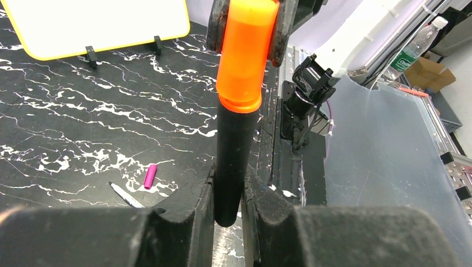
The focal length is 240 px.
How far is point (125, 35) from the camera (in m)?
0.525
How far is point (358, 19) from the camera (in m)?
0.419
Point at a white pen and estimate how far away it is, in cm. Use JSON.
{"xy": [128, 198], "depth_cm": 36.9}
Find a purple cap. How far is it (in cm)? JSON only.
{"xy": [153, 168], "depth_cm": 40.4}
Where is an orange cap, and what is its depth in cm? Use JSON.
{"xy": [251, 13], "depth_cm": 6.9}
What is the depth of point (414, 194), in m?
0.564
